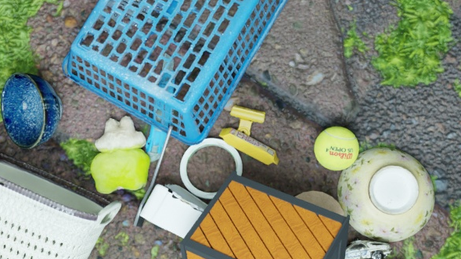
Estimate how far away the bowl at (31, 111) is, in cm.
109.0
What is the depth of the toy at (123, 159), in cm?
109.2
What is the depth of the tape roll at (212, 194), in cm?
109.5
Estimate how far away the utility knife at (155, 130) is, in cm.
111.4
